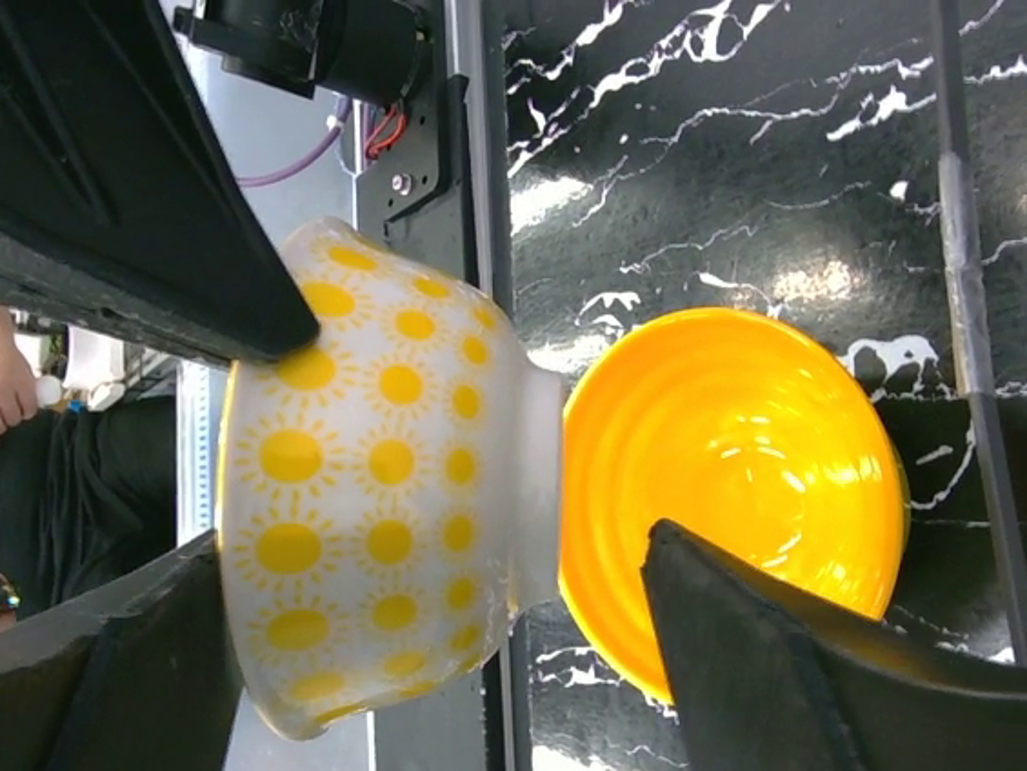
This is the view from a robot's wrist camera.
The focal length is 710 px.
Carrying the orange bowl at <717, 422> to the patterned bowl at <389, 462> means a horizontal move to the left in the frame.
Pushing the patterned bowl at <389, 462> to the orange bowl at <717, 422> moves it, in depth from the camera, farther
